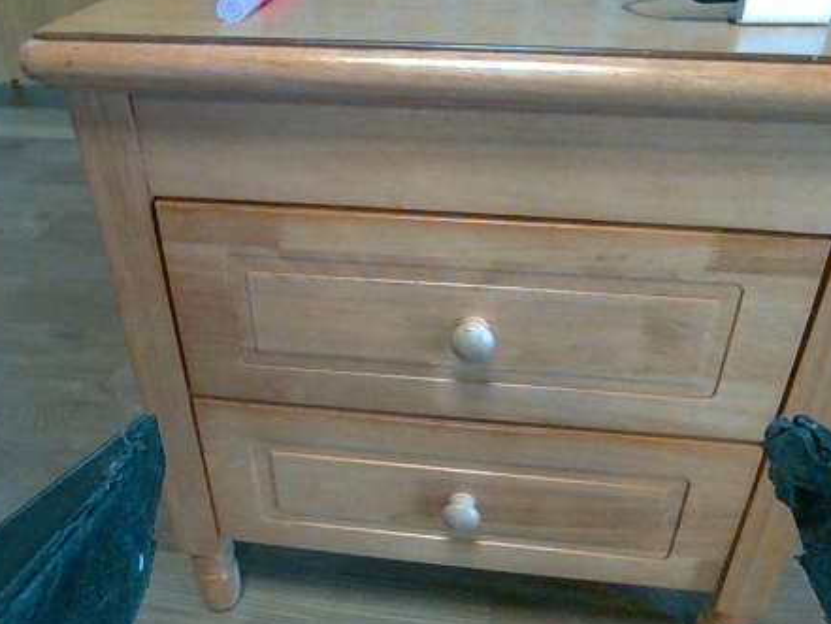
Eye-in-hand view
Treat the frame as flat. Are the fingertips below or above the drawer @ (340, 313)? below
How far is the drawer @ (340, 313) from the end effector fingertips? 35.5 cm
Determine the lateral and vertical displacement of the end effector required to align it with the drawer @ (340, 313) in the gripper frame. left by 4.3 cm; down by 18.2 cm
